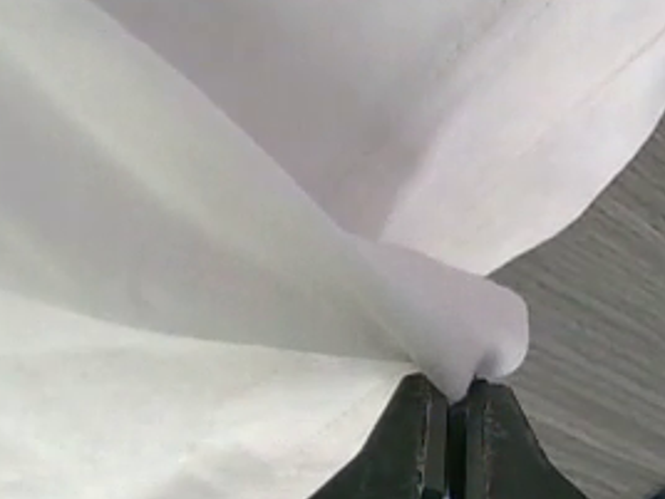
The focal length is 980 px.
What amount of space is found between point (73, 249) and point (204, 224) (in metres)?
0.022

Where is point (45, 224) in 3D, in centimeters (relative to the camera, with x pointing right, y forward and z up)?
(-4.6, 16.8, 0.4)

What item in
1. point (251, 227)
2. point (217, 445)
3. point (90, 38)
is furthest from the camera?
point (217, 445)

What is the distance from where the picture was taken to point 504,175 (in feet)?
0.614

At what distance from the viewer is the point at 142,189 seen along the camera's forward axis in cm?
16.7

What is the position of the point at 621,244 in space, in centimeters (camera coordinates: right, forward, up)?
(6.6, 21.7, 0.1)

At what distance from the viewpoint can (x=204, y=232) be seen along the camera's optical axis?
0.172 meters

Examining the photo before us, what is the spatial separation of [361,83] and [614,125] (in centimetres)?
5.2

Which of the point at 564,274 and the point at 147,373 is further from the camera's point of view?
the point at 564,274

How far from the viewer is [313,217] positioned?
0.168 metres

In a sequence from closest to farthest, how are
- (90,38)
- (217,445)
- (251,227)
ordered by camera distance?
(90,38) < (251,227) < (217,445)

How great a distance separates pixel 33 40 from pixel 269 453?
93 mm

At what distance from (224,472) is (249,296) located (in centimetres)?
4.5

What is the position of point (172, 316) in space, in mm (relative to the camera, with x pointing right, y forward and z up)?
(-28, 181, -12)

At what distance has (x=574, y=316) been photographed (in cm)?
22.5

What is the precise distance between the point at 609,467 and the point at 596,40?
0.138 metres

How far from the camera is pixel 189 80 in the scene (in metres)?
0.161

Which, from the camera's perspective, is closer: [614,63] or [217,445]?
[614,63]

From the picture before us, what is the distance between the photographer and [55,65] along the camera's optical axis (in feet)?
0.500

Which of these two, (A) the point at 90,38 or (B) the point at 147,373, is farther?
(B) the point at 147,373

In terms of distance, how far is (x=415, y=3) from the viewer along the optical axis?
0.549 feet

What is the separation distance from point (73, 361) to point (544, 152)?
0.096 meters

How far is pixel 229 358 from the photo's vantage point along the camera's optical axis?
18.8cm
